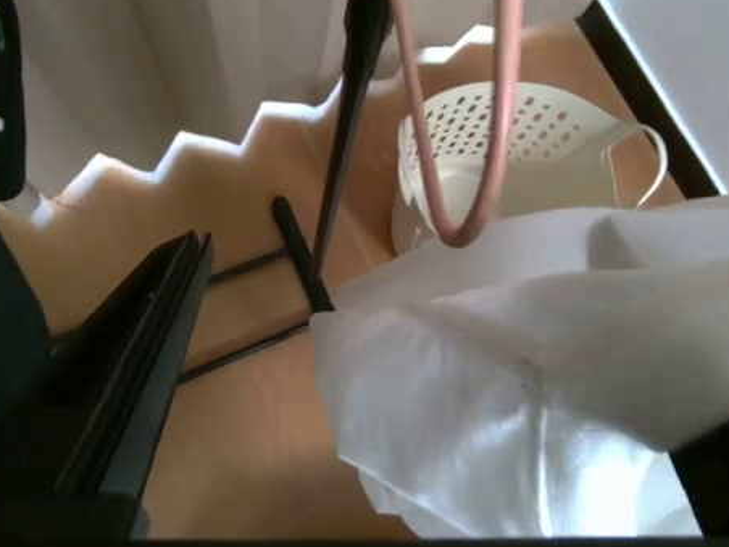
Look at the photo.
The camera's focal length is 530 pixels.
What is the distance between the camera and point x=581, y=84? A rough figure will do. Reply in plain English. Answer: From the look of it, point x=581, y=84 is 143cm from the camera.
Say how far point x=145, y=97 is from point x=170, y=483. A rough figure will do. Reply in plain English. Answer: Point x=145, y=97 and point x=170, y=483 sit about 74cm from each other.
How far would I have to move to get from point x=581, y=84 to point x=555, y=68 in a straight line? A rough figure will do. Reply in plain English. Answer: In the real scene, point x=581, y=84 and point x=555, y=68 are separated by 8cm, point to point.
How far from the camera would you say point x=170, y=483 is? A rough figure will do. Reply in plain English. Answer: From the viewpoint of this photo, point x=170, y=483 is 102cm away.
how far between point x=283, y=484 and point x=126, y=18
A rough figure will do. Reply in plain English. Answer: A straight line from point x=283, y=484 to point x=126, y=18 would be 88cm long.
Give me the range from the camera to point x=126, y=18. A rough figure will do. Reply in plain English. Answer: Measured from the camera, point x=126, y=18 is 82cm away.
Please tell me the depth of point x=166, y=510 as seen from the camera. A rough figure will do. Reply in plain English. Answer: The depth at point x=166, y=510 is 100cm.
